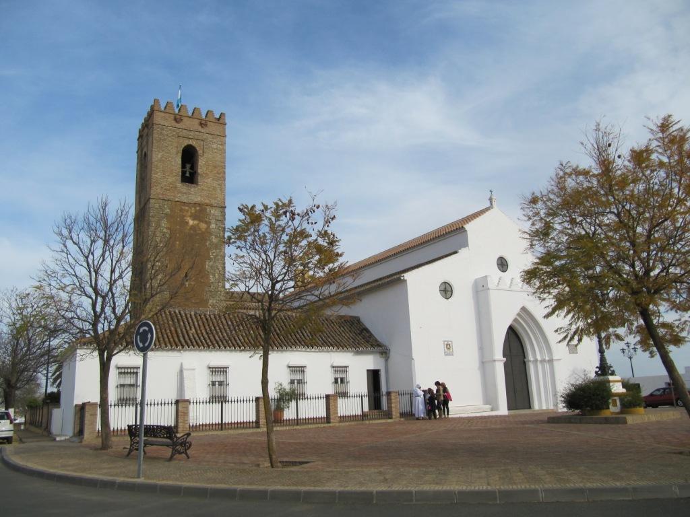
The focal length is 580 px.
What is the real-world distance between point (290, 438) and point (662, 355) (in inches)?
430

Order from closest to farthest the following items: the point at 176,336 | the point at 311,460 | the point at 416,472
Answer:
the point at 416,472 < the point at 311,460 < the point at 176,336

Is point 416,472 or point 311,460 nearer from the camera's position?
point 416,472

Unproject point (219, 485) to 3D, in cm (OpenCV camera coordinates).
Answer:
(-199, 360, 909)

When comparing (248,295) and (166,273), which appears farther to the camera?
(166,273)

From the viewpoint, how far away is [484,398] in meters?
28.4

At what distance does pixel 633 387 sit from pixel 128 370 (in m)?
19.3

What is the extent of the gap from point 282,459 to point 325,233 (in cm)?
498

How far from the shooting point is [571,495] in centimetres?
770

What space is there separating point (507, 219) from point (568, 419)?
1460 centimetres

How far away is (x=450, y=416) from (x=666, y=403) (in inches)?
663

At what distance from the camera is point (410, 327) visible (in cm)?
2709

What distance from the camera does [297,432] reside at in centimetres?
2062

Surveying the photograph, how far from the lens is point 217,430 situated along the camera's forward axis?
2111 cm

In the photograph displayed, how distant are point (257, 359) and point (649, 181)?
17656 millimetres

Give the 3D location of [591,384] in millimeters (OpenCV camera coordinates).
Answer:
(8469, 4321, 19781)

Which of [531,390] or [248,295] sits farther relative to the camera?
[531,390]

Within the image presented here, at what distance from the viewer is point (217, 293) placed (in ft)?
109

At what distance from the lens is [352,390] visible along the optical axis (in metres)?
27.1

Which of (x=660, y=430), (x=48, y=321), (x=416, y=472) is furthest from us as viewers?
(x=48, y=321)

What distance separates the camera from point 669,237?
36.7 ft

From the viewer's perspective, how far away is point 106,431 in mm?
15977

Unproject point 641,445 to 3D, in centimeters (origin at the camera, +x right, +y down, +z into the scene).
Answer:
(637, 401, 1235)
